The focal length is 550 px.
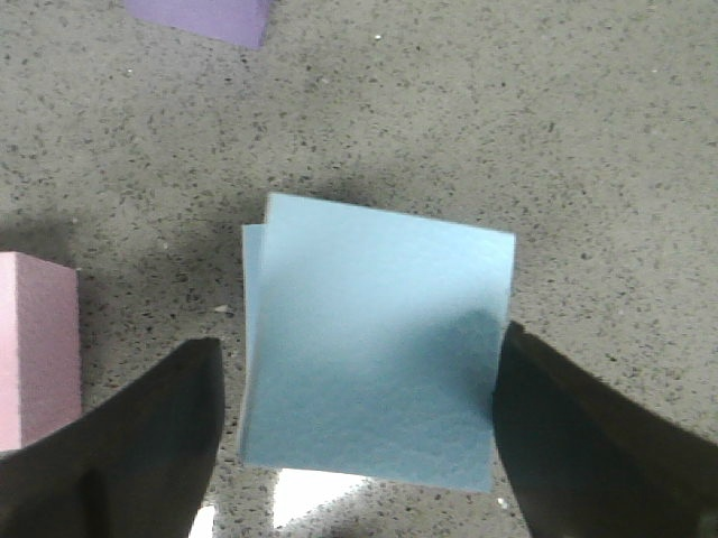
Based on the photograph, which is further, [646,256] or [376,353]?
[646,256]

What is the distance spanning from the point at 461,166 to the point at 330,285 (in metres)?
0.158

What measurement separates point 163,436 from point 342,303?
51mm

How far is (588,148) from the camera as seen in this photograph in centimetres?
27.8

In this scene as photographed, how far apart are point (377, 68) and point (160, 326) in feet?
0.506

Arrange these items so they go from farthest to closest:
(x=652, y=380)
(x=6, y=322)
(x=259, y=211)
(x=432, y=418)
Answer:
(x=652, y=380)
(x=259, y=211)
(x=6, y=322)
(x=432, y=418)

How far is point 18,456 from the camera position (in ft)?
0.225

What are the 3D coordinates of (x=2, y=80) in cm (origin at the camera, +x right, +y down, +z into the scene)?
(-15.2, -7.0, 23.6)

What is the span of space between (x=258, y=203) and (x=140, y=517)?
17.7cm

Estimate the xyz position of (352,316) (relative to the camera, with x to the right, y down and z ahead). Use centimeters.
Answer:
(-0.2, 1.7, 12.5)

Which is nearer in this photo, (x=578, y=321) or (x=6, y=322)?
(x=6, y=322)

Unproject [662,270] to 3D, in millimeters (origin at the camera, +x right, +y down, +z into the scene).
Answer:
(150, 13, 275)

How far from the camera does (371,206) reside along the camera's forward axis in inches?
10.04

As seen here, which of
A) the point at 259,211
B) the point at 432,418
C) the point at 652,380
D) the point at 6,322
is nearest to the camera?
the point at 432,418

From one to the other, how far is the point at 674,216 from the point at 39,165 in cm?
29.8

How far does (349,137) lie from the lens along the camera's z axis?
0.258 metres

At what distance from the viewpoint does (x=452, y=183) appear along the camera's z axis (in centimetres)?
26.3

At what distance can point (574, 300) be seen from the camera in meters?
0.265

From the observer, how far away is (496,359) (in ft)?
0.421

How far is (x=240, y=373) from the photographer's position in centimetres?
23.4

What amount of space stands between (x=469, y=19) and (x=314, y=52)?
8.1 centimetres

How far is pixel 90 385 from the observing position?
224mm

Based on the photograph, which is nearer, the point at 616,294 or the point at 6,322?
the point at 6,322
